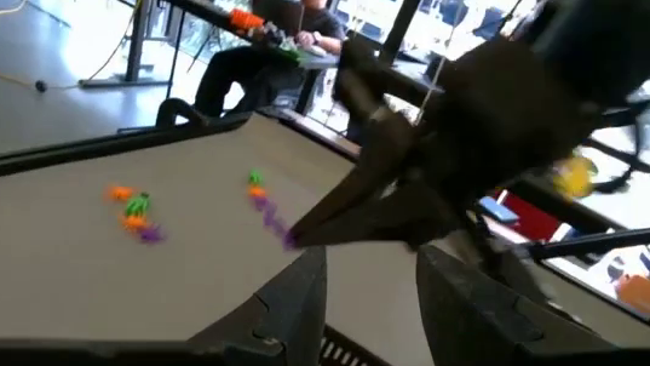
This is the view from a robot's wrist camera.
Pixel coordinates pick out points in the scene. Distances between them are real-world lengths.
What is the direct line distance between pixel column 286, row 86 and pixel column 171, row 246? -> Approx. 213 cm
Give me the depth of pixel column 304, row 272. -> Approx. 8 cm
camera to pixel column 383, row 79 distance pls -> Approx. 25 cm
What's the z-distance of pixel column 286, row 17 from the camera? -> Approx. 231 cm
How far away from the viewer does pixel column 171, row 246 sit? -> Approx. 40 cm
From where the camera stands, is pixel column 154, row 106 or pixel column 162, row 50 closer? -> Pixel column 154, row 106
Estimate the real-world distance between pixel column 162, row 50 and pixel column 154, row 106. -> Approx. 82 cm
